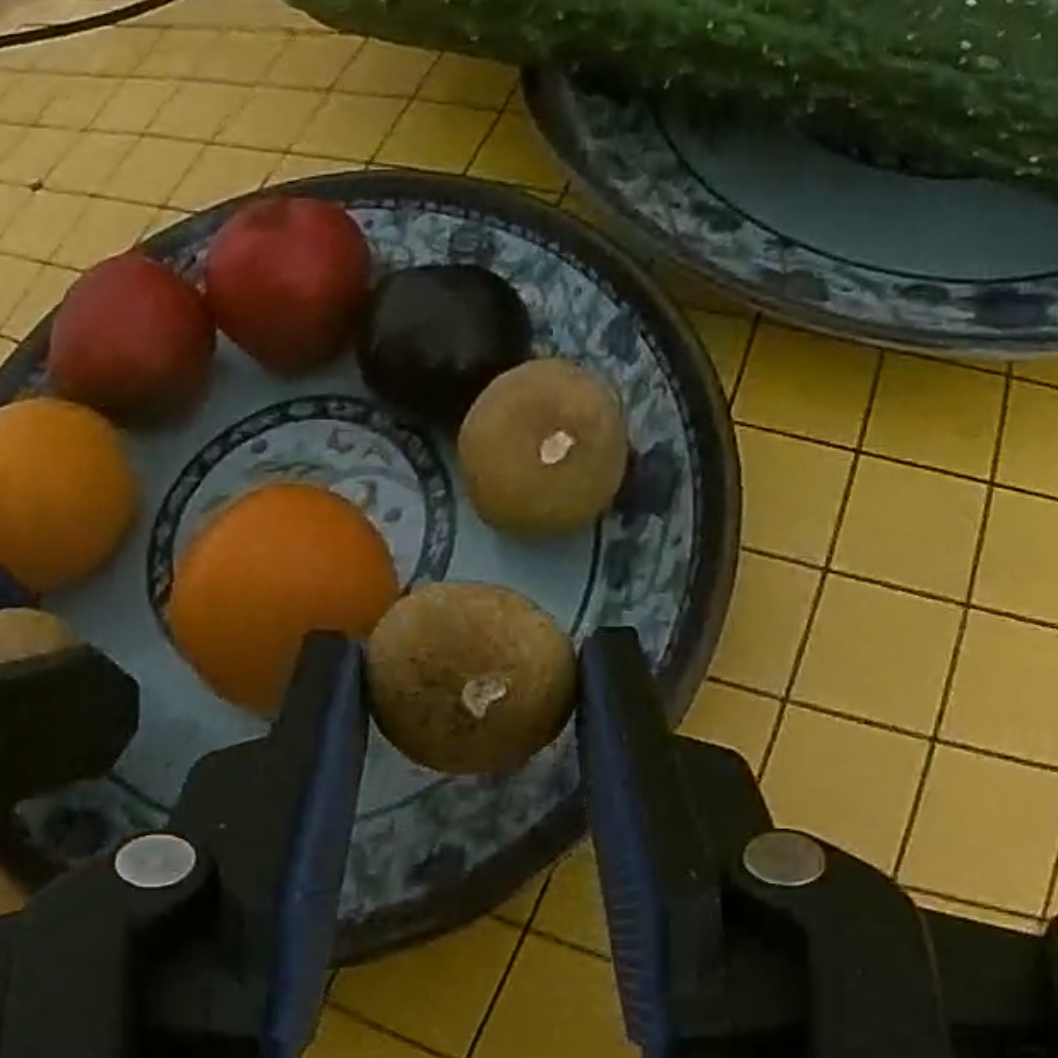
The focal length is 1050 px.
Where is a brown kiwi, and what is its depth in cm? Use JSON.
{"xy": [469, 673], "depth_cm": 11.1}
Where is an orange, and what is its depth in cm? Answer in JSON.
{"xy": [279, 565], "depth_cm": 14.3}
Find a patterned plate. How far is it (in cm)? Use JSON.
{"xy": [440, 851], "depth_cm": 13.8}
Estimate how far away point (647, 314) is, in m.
0.175
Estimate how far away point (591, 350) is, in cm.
18.1
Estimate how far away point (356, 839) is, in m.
0.144
